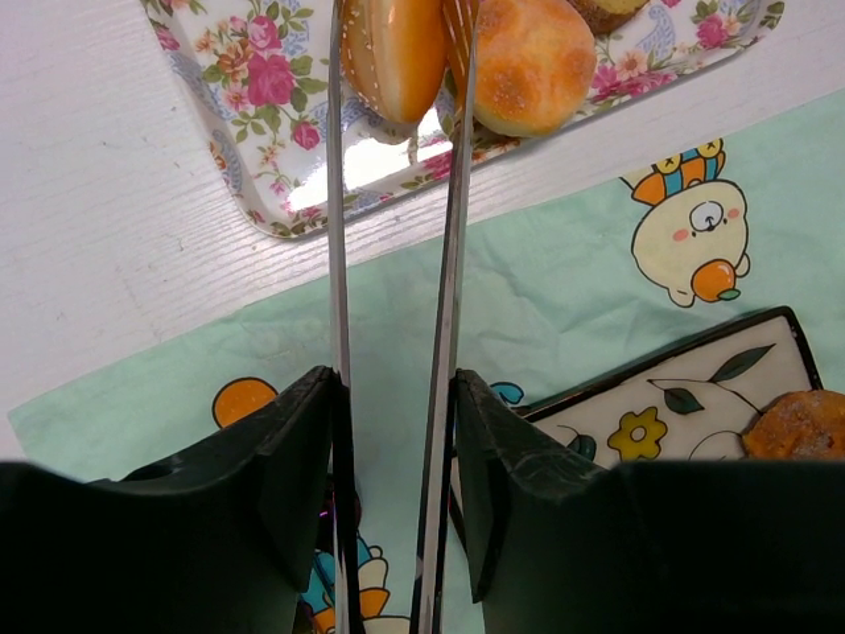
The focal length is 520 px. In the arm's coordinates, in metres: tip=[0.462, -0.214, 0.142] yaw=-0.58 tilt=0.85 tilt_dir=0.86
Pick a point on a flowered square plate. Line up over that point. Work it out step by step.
Flowered square plate: at (681, 403)
Going straight down, the gripper lands at: (372, 343)
Gap right in the picture ~ 0.167 m
Gap up in the picture ~ -0.034 m
Picture right, in the arm's axes = (cos(yaw), sin(yaw)) = (cos(-0.58), sin(-0.58)) = (0.836, -0.548)
Picture up, in the arm's axes = (-sin(yaw), cos(yaw)) = (0.548, 0.836)
Move = gap right * picture right + gap up * picture up = 0.167 * (0.836, -0.548) + (-0.034) * (0.548, 0.836) = (0.121, -0.120) m
New position = tip + move = (0.462, -0.214) + (0.121, -0.120) = (0.583, -0.334) m
Length of the move = sqrt(0.121**2 + (-0.120)**2) = 0.170 m
Lined up to begin with (within 0.02 m)? 0.170 >= 0.02, so no
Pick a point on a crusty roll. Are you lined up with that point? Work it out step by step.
Crusty roll: at (394, 38)
Going straight down, the gripper lands at: (372, 343)
Gap right in the picture ~ 0.007 m
Gap up in the picture ~ 0.129 m
Picture right, in the arm's axes = (cos(yaw), sin(yaw)) = (cos(-0.58), sin(-0.58)) = (0.836, -0.548)
Picture up, in the arm's axes = (-sin(yaw), cos(yaw)) = (0.548, 0.836)
Move = gap right * picture right + gap up * picture up = 0.007 * (0.836, -0.548) + 0.129 * (0.548, 0.836) = (0.077, 0.104) m
New position = tip + move = (0.462, -0.214) + (0.077, 0.104) = (0.539, -0.110) m
Length of the move = sqrt(0.077**2 + 0.104**2) = 0.129 m
Lined up (within 0.02 m)? 0.129 >= 0.02, so no
